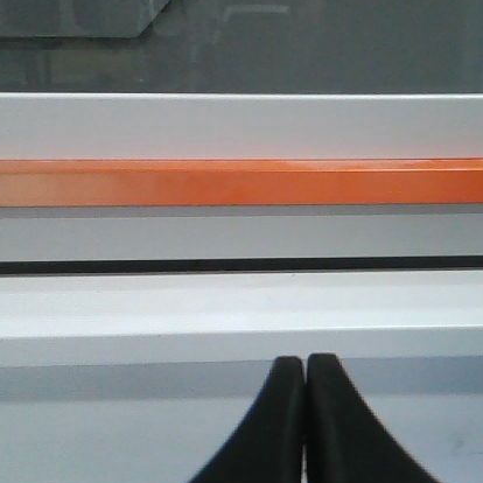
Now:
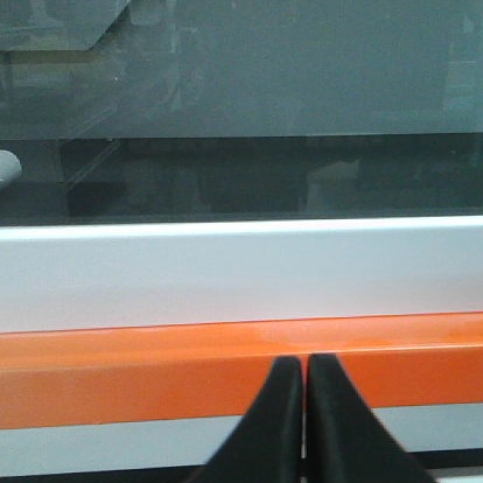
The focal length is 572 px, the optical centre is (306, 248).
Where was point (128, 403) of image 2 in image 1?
[222, 190]
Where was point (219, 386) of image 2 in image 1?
[275, 182]
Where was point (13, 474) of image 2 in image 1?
[141, 253]
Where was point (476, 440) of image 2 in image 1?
[433, 245]
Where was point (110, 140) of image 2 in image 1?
hidden
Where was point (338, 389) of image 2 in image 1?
on the gripper
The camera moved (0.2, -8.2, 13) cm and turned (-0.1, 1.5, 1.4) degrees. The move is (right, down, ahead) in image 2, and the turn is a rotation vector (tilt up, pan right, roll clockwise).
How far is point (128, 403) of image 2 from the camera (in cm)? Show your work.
Same point in image 1: (222, 190)
Lens distortion: small
Corrected for the turn = (222, 190) rotated by (0.1, -1.5, -1.4) degrees = (205, 191)
Shift in y = 191 − 403 = -212 px
Pixels from centre = 191 − 248 = -57 px
Depth = (focal length × move down − pixels from centre × move ahead) ÷ shift = (572 × (-8.2) − (-57) × 13) ÷ (-212) = (-4690.4 − (-741)) ÷ (-212) = -3949.4 ÷ (-212) = 18.6 cm
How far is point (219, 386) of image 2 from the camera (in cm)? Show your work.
Same point in image 1: (275, 182)
Lens distortion: small
Corrected for the turn = (275, 182) rotated by (0.1, -1.5, -1.4) degrees = (258, 182)
Shift in y = 182 − 386 = -204 px
Pixels from centre = 182 − 248 = -66 px
Depth = (focal length × move down − pixels from centre × move ahead) ÷ shift = (572 × (-8.2) − (-66) × 13) ÷ (-204) = (-4690.4 − (-858)) ÷ (-204) = -3832.4 ÷ (-204) = 18.8 cm
